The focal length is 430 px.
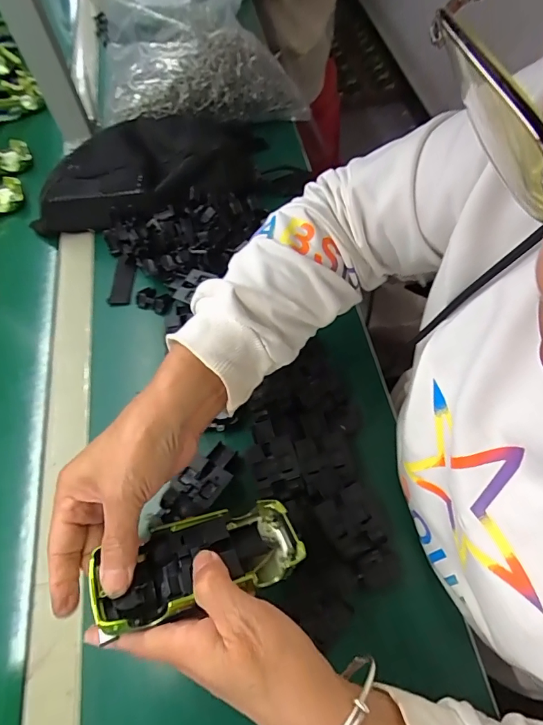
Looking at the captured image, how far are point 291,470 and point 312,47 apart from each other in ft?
3.538

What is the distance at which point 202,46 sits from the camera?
574 mm

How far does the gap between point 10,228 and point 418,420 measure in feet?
1.892

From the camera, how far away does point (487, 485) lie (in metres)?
0.253

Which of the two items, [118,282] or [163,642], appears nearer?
[163,642]

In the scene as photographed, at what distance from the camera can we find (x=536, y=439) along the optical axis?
0.726 feet

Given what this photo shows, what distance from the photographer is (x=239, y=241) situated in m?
0.507

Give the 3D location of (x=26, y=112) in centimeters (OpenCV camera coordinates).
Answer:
(-39.5, -40.3, 70.0)

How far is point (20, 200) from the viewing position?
590 mm

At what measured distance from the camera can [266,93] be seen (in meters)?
0.611

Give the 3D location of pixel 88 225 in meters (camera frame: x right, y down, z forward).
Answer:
(-0.229, -0.172, 0.543)

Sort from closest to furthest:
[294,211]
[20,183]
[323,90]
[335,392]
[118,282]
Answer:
[294,211]
[335,392]
[118,282]
[20,183]
[323,90]

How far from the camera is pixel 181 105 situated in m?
0.597

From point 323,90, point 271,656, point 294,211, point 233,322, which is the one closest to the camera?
point 271,656

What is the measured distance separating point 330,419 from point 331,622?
165mm

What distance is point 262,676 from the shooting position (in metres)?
0.222

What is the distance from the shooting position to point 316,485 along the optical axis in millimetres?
372

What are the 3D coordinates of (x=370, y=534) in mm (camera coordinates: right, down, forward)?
(80, 139, 350)

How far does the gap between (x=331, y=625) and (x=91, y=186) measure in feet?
1.698

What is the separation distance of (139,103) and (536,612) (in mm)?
676

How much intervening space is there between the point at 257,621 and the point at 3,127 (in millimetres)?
837

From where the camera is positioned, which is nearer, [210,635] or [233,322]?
[210,635]

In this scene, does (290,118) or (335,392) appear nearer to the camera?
(335,392)
